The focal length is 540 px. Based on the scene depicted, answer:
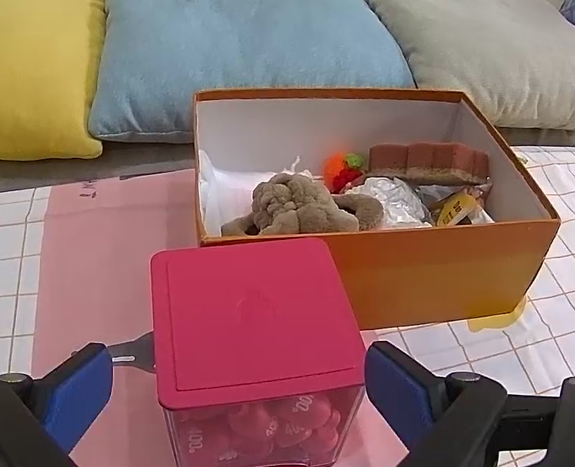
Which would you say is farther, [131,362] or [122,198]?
[122,198]

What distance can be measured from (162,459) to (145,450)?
0.01 metres

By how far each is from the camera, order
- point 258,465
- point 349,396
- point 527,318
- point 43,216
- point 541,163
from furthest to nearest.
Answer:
1. point 541,163
2. point 43,216
3. point 527,318
4. point 258,465
5. point 349,396

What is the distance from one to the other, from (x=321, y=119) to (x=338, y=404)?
319 millimetres

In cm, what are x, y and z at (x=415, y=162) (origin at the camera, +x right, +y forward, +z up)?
(12.3, 50.4, 6.7)

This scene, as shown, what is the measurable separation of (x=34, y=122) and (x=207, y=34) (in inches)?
9.33

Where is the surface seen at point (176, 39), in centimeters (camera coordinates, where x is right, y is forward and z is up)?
(-13.2, 62.0, 23.8)

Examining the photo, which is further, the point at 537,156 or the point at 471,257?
the point at 537,156

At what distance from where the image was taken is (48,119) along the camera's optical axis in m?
0.56

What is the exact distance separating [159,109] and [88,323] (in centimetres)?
26.4

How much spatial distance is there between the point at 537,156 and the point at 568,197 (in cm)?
8.2

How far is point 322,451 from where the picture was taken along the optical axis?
1.125 ft

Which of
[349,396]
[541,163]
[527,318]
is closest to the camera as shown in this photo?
[349,396]

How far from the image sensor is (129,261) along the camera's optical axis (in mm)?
490

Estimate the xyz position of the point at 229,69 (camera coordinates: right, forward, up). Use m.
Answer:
(-0.065, 0.600, 0.189)

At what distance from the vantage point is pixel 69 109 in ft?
1.85

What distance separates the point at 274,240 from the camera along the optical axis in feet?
1.18

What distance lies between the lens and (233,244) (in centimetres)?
35.5

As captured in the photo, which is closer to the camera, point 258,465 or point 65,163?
point 258,465

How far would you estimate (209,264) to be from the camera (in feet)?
1.10

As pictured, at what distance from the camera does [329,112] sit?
0.54m

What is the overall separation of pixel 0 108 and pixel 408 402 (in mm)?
583

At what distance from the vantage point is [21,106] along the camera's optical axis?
546 mm
